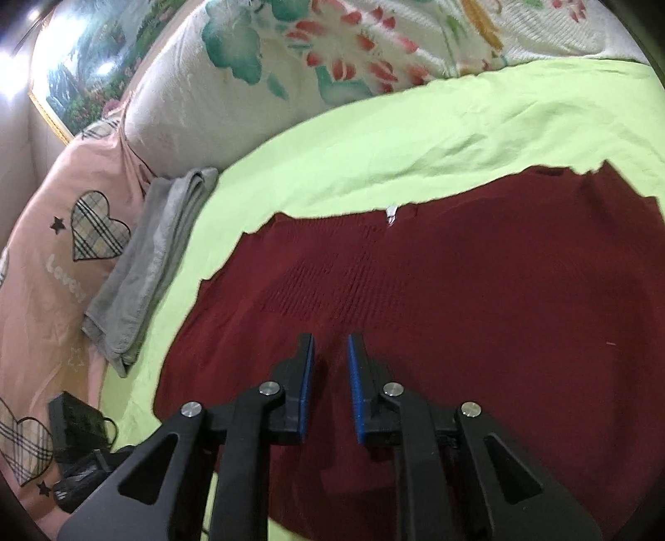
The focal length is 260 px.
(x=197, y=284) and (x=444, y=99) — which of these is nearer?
(x=444, y=99)

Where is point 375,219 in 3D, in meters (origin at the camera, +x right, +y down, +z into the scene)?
(0.036, -0.049, 0.206)

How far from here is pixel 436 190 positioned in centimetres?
21.9

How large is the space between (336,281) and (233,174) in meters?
0.42

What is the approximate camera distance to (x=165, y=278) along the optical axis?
43.2 cm

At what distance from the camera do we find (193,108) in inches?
15.48

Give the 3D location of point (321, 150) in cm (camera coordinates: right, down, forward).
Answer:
(-1.5, -18.5, 34.0)

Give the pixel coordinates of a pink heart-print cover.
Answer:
[54,257]

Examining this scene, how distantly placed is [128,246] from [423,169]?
686mm

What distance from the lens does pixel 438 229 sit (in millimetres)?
161

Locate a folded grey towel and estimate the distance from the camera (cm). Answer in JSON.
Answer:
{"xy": [154, 261], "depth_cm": 43.4}

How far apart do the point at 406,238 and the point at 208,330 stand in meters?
0.20

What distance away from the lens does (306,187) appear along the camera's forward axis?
314mm

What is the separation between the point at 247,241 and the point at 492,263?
250 mm

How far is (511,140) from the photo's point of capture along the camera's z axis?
185 mm

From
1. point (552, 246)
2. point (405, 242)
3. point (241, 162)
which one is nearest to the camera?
point (552, 246)

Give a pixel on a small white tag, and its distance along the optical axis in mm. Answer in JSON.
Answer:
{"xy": [391, 214], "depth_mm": 201}

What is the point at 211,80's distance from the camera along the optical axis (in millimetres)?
339

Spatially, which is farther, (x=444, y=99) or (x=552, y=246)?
(x=444, y=99)

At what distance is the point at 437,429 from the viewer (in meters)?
0.06
